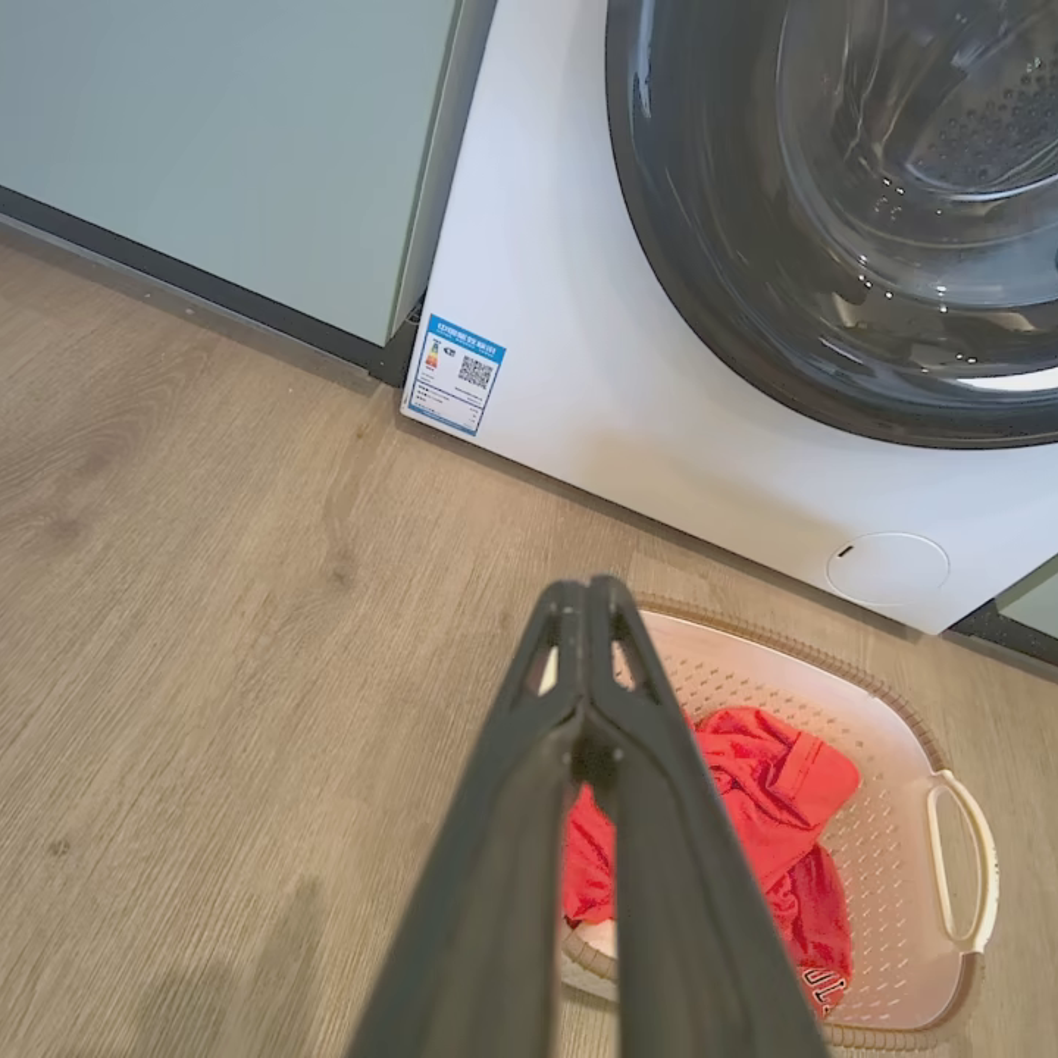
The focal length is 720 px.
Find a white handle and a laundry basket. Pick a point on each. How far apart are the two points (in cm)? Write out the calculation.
White handle: pixel (970, 938), depth ≈ 42.9 cm
Laundry basket: pixel (729, 663), depth ≈ 52.5 cm
Offset in the image plane ≈ 19.8 cm
Depth offset = 52.5 - 42.9 = 9.6 cm
Distance = sqrt(offset in the image plane^2 + depth offset^2) = sqrt(19.8^2 + 9.6^2) = 22.0 cm
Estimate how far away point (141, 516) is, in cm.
55.9
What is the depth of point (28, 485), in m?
0.541
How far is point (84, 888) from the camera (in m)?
0.399
